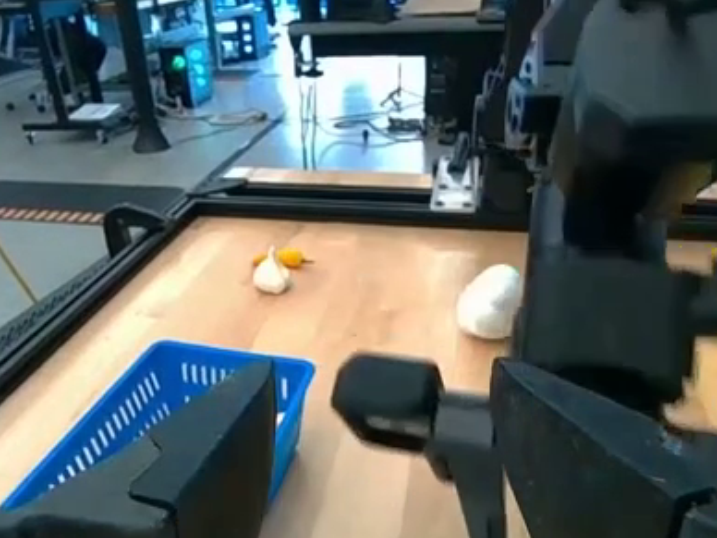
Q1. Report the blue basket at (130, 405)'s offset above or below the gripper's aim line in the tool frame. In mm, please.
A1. 135 down

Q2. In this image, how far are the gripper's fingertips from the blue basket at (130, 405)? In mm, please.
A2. 293

